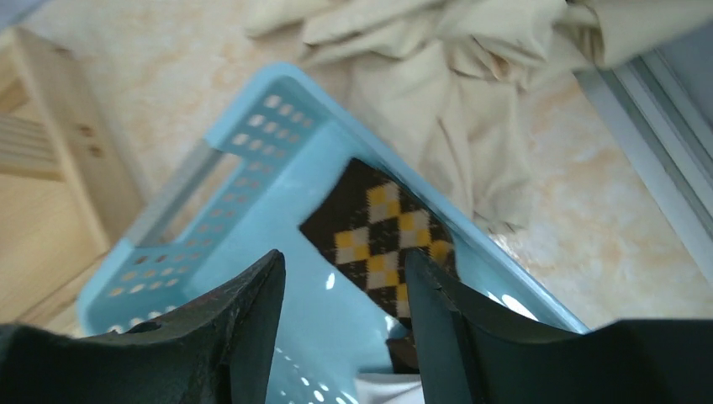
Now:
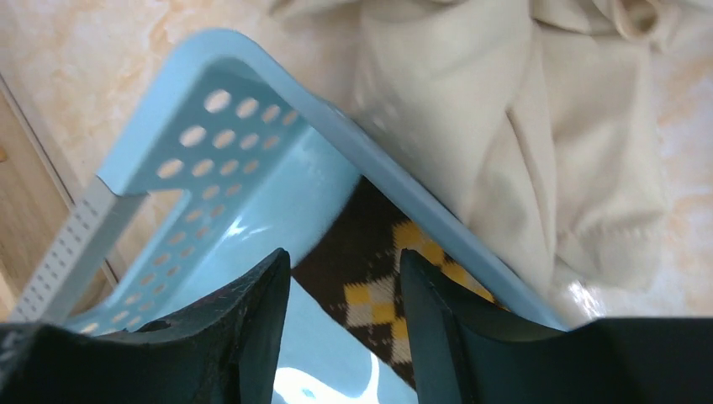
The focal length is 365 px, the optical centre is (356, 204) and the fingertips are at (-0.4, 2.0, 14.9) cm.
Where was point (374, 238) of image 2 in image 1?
[355, 199]
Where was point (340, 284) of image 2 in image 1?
[332, 233]
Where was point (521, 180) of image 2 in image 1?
[449, 163]
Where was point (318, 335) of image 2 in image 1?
[317, 276]
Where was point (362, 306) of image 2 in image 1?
[347, 249]
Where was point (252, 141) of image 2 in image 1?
[284, 134]
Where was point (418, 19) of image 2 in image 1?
[385, 66]
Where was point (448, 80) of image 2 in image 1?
[402, 99]
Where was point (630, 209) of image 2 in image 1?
[513, 178]
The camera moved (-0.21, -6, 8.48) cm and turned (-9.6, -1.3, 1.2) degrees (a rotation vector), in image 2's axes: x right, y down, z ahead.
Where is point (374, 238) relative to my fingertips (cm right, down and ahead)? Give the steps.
In image 1: (355, 199)
Lens distortion: small
Without the rotation = (355, 199) rotated by (9.6, 1.3, -1.2) degrees = (363, 137)
Parallax in y = 137 − 238 = -101 px
Pixels from centre = 137 − 204 = -67 px
Depth = (focal length × move down − pixels from centre × move ahead) ÷ parallax = (365 × (-6) − (-67) × 8.48) ÷ (-101) = (-2190 − (-568.16)) ÷ (-101) = -1621.84 ÷ (-101) = 16.1 cm
Right of the camera = (x − centre x) × depth ÷ focal length = (374 − 356) × 16.1 ÷ 365 = 0.8 cm
Down from the camera = (y − centre y) × depth ÷ focal length = (238 − 204) × 16.1 ÷ 365 = 1.5 cm
From the fingertips = (right, down, depth) − fingertips = (0.8, 1.5, 16.1) − (-0.4, 2.0, 14.9) = (1.2, -0.5, 1.2) cm
Between the fingers? maybe
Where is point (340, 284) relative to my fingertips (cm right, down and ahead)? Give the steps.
In image 1: (332, 233)
Lens distortion: small
Without the rotation = (332, 233) rotated by (9.6, 1.3, -1.2) degrees = (340, 172)
Parallax in y = 172 − 284 = -112 px
Pixels from centre = 172 − 204 = -32 px
Depth = (focal length × move down − pixels from centre × move ahead) ÷ parallax = (365 × (-6) − (-32) × 8.48) ÷ (-112) = (-2190 − (-271.36)) ÷ (-112) = -1918.64 ÷ (-112) = 17.1 cm
Right of the camera = (x − centre x) × depth ÷ focal length = (340 − 356) × 17.1 ÷ 365 = -0.7 cm
Down from the camera = (y − centre y) × depth ÷ focal length = (284 − 204) × 17.1 ÷ 365 = 3.7 cm
From the fingertips = (right, down, depth) − fingertips = (-0.7, 3.7, 17.1) − (-0.4, 2.0, 14.9) = (-0.3, 1.7, 2.2) cm
Between the fingers? no
